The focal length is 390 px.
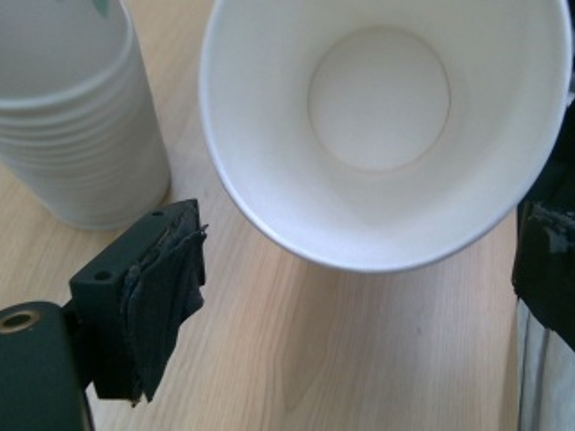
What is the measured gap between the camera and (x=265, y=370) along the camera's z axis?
0.205m

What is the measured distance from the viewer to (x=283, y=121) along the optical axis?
0.131m

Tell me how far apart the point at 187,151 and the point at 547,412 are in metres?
0.253

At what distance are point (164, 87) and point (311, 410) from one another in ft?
0.741

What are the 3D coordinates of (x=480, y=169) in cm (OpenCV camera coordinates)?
(5.7, -1.4, 11.1)

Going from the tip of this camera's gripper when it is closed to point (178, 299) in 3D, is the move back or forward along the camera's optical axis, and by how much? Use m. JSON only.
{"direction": "back", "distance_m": 0.020}

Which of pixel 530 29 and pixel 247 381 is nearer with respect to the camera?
pixel 530 29

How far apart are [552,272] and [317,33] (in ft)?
0.325

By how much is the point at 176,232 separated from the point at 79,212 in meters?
0.143

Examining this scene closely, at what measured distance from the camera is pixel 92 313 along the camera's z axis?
0.229 ft

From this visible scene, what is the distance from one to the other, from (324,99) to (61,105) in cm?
9.3

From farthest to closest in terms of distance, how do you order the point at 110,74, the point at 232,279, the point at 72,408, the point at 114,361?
the point at 232,279 > the point at 110,74 > the point at 114,361 > the point at 72,408

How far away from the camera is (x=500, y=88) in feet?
0.365

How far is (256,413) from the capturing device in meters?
0.196

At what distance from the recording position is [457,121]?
126 millimetres

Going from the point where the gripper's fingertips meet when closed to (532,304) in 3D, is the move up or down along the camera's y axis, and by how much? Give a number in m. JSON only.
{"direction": "down", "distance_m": 0.020}

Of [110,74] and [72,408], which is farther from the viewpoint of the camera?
[110,74]

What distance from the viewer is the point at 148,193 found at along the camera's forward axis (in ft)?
0.731

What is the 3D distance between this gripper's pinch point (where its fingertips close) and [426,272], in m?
0.151

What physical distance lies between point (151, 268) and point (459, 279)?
0.215m

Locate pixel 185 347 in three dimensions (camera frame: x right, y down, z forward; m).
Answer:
(-0.052, 0.068, 0.206)

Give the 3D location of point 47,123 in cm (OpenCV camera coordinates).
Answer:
(-8.6, -3.3, 14.7)

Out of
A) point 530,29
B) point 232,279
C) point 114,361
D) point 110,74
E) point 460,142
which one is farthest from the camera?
point 232,279

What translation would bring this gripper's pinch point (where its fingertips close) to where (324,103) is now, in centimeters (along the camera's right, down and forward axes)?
(-0.6, -4.2, 2.8)

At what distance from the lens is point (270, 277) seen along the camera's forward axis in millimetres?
227

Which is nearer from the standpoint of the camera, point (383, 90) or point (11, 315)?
point (11, 315)

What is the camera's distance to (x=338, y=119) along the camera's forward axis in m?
0.139
